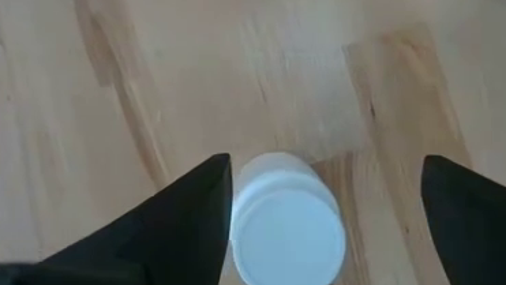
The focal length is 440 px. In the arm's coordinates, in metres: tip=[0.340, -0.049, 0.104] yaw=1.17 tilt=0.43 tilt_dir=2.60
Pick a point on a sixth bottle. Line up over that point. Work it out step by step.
Sixth bottle: at (285, 240)
Going straight down, the gripper lands at: (296, 153)
Gap right in the image ≈ -0.009 m
Gap up in the image ≈ -0.028 m
Image right, in the arm's axes = (cos(yaw), sin(yaw)) = (cos(1.17), sin(1.17)) = (0.390, 0.921)
Image up, in the arm's axes = (-sin(yaw), cos(yaw)) = (-0.921, 0.390)
Move = gap right · image right + gap up · image up = -0.009 · (0.390, 0.921) + (-0.028) · (-0.921, 0.390) = (0.022, -0.019) m
Goal = tip + move = (0.340, -0.049) + (0.022, -0.019) = (0.362, -0.068) m
Length of the move = √(0.022² + (-0.019)²) = 0.029 m
Lined up before the move (within 0.02 m)? 0.029 ≥ 0.02, so no
